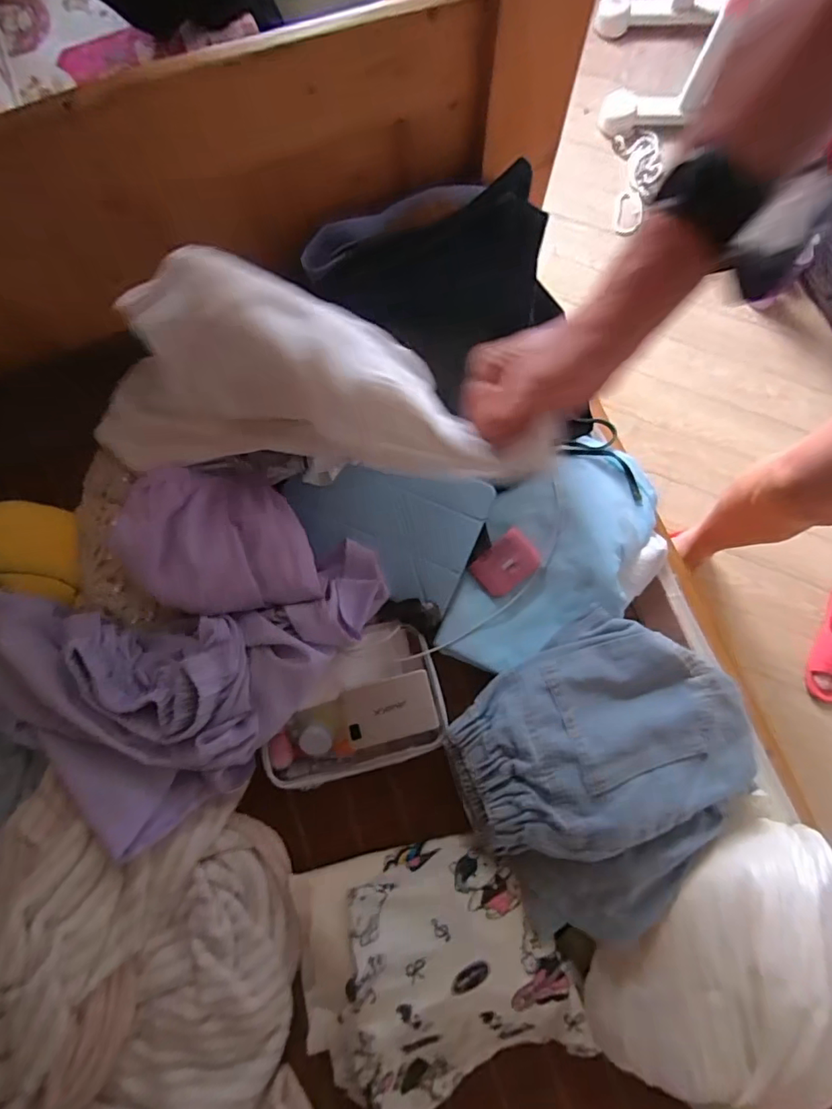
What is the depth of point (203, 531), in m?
0.545
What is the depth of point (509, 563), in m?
0.606
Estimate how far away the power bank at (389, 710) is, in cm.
58.3
